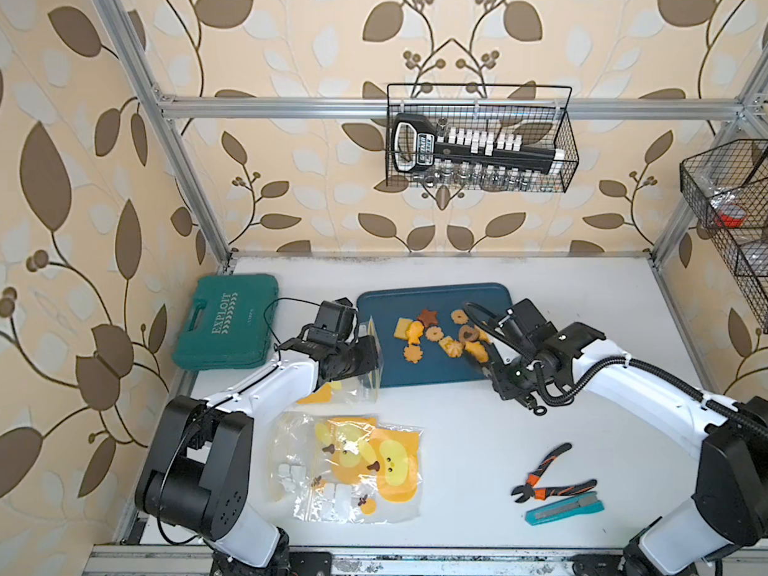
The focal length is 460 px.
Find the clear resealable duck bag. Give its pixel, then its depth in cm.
(360, 390), 91.2 cm
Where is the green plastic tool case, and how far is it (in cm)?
(231, 318), 103.6 cm
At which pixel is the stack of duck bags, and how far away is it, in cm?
(342, 469), 85.4 cm
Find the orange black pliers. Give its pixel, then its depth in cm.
(531, 489), 83.6 cm
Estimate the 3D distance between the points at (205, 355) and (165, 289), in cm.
18.5
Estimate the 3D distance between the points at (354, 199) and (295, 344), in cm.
55.2
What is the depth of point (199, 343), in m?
1.016
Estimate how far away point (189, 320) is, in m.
1.063
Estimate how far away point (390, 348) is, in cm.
102.2
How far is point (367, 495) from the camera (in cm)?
83.0
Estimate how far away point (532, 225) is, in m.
1.196
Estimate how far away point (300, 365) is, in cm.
62.4
